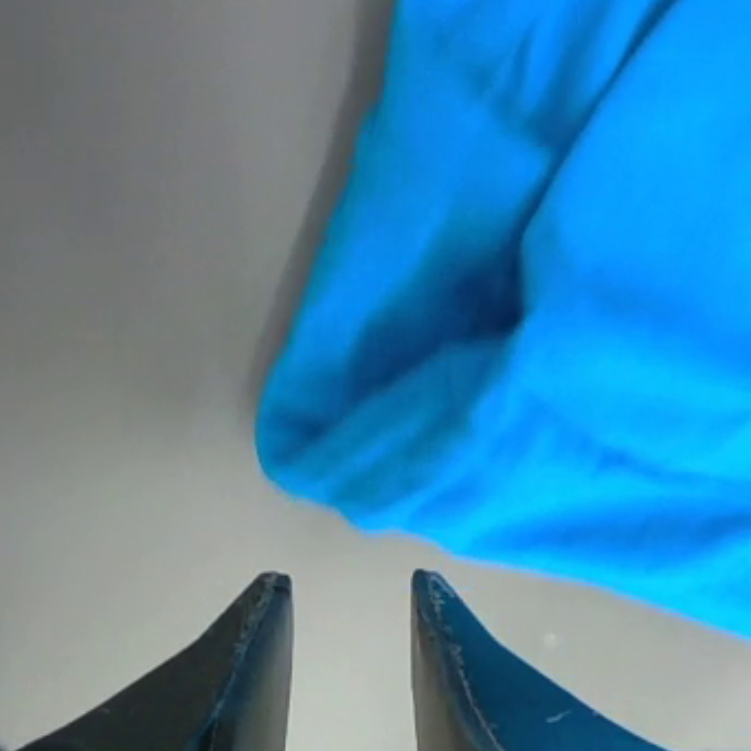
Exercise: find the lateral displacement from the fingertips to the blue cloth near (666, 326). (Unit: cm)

Right by 6.6 cm

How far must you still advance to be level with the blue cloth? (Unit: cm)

About 5.8 cm

